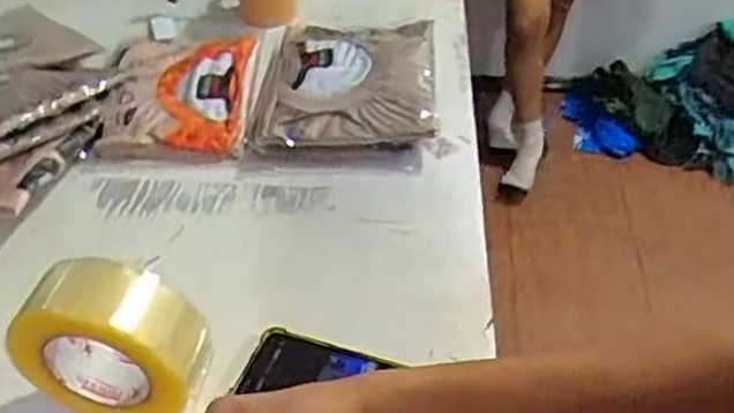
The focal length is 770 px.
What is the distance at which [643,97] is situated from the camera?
80.46 inches

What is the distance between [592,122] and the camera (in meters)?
2.03

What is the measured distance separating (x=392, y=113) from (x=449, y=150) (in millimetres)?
67

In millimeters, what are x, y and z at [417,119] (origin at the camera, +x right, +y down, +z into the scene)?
(48, -85, 758)

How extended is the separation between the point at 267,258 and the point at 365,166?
0.14 meters

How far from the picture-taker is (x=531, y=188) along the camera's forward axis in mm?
1873

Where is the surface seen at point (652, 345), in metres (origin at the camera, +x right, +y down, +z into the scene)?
(0.746, 0.364, 2.080)

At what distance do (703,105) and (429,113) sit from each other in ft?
4.69

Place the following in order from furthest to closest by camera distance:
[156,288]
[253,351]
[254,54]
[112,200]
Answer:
[254,54] → [112,200] → [253,351] → [156,288]

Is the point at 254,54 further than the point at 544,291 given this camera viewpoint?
No

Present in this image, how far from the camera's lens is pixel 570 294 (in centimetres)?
202.0

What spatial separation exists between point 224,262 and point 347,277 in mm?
112

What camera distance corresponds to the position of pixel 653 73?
2.08 m

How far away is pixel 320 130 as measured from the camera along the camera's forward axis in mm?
769

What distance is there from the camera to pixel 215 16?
3.259 feet

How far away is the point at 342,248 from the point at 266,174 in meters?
0.12

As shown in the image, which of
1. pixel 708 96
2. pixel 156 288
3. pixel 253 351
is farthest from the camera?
pixel 708 96

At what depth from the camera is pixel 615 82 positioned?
212.6 cm

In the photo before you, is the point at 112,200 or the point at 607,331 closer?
the point at 112,200

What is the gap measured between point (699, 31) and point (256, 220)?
1811 mm

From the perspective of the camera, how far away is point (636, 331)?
2.07m

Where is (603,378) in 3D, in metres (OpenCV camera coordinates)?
(0.127, 0.093, 0.428)
